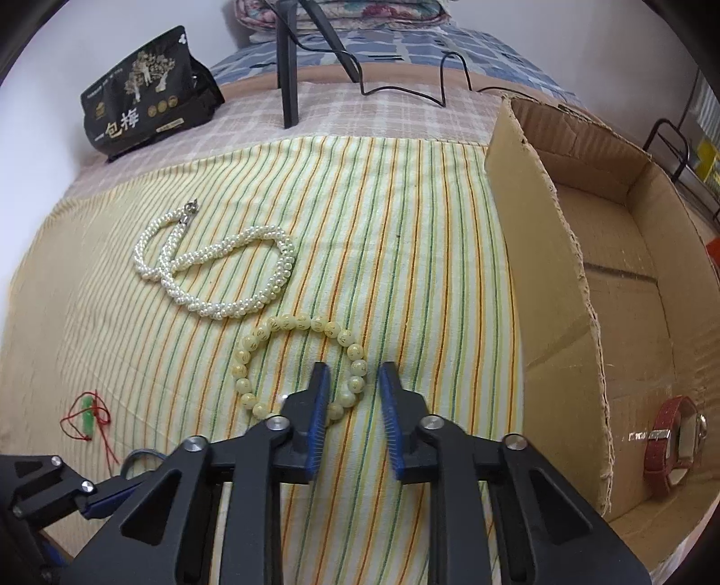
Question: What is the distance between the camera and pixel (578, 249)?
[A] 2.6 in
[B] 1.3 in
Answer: [A] 2.6 in

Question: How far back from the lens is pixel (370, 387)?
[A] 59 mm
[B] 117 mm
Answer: [B] 117 mm

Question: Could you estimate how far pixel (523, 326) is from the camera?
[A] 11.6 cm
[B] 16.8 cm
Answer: [A] 11.6 cm

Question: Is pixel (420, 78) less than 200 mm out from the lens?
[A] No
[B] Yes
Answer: [A] No

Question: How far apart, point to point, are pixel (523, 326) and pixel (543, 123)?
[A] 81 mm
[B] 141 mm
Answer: [B] 141 mm

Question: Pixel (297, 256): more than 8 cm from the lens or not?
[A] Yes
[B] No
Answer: [A] Yes

